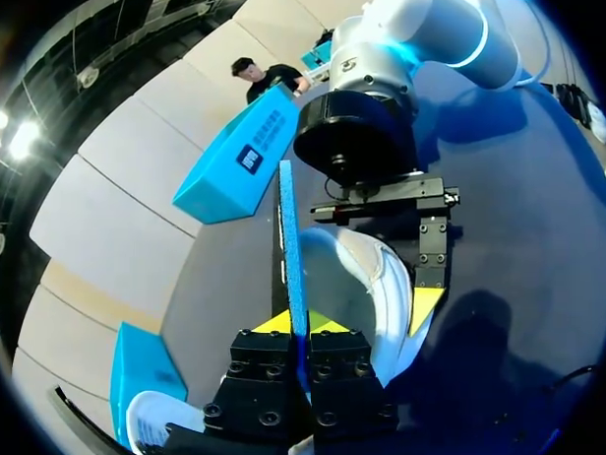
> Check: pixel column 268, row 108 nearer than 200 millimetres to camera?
no
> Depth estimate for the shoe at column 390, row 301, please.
94 millimetres
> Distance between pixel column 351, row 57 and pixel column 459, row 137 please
176 millimetres
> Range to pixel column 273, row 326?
97 millimetres
